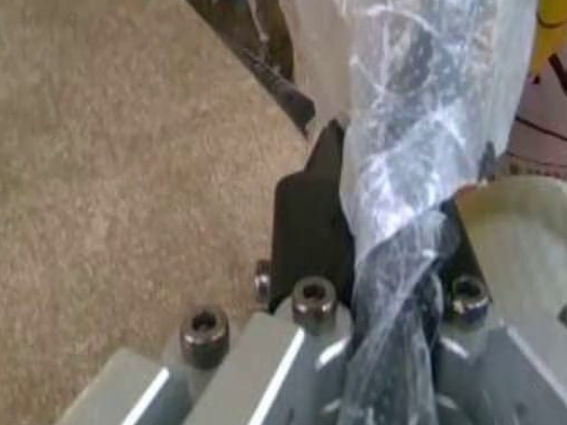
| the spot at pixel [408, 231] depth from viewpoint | 0.096 m |
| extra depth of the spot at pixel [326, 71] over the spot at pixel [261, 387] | 0.037 m |
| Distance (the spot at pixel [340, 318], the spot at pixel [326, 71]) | 0.041 m |
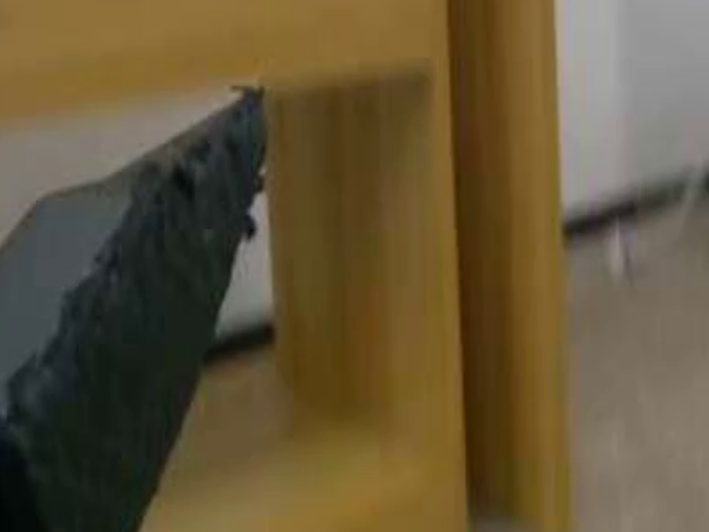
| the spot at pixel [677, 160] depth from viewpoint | 1.909 m |
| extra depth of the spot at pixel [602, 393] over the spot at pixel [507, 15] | 0.348 m |
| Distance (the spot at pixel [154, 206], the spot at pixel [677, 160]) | 1.972 m |
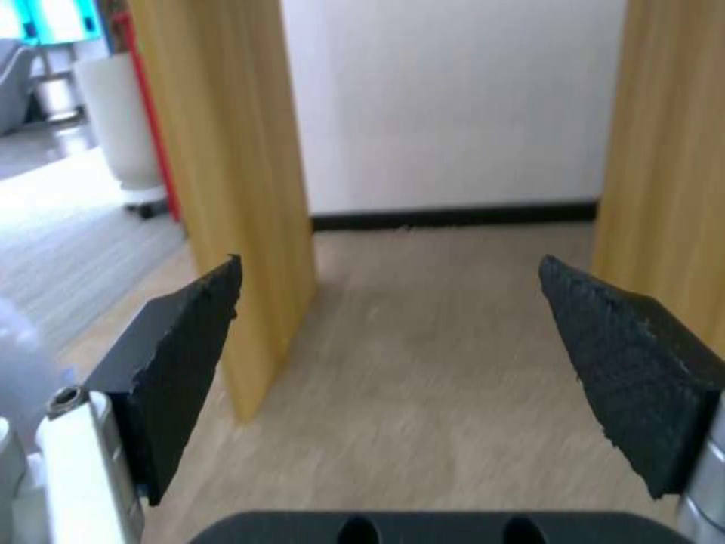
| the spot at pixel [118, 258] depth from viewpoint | 1.276 m |
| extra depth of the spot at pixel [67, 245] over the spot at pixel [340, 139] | 0.317 m |
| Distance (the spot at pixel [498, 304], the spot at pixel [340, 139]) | 0.579 m |
